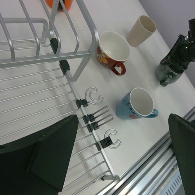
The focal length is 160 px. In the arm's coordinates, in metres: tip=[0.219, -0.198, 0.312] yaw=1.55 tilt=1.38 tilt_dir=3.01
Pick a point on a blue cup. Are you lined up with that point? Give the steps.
Blue cup: pixel (135, 103)
Where the gripper would land if lowered straight down: (63, 155)
Error right in the picture: about 0.177 m
Error up in the picture: about 0.156 m
Picture right, in the arm's axes = (cos(yaw), sin(yaw)) = (cos(1.55), sin(1.55)) = (0.021, 1.000)
Picture up, in the arm's axes = (-sin(yaw), cos(yaw)) = (-1.000, 0.021)
Move = error right * picture right + error up * picture up = 0.177 * (0.021, 1.000) + 0.156 * (-1.000, 0.021) = (-0.152, 0.180) m
New position = tip + move = (0.219, -0.198) + (-0.152, 0.180) = (0.067, -0.018) m
Length of the move = sqrt((-0.152)^2 + 0.180^2) = 0.236 m
Lined up (within 0.02 m)? 0.236 >= 0.02, so no
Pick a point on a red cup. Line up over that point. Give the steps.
Red cup: pixel (111, 48)
Where the gripper would land if lowered straight down: (63, 155)
Error right in the picture: about 0.094 m
Error up in the picture: about 0.351 m
Picture right, in the arm's axes = (cos(yaw), sin(yaw)) = (cos(1.55), sin(1.55)) = (0.021, 1.000)
Picture up, in the arm's axes = (-sin(yaw), cos(yaw)) = (-1.000, 0.021)
Move = error right * picture right + error up * picture up = 0.094 * (0.021, 1.000) + 0.351 * (-1.000, 0.021) = (-0.349, 0.101) m
New position = tip + move = (0.219, -0.198) + (-0.349, 0.101) = (-0.130, -0.097) m
Length of the move = sqrt((-0.349)^2 + 0.101^2) = 0.363 m
Already lined up (within 0.02 m)? 0.363 >= 0.02, so no
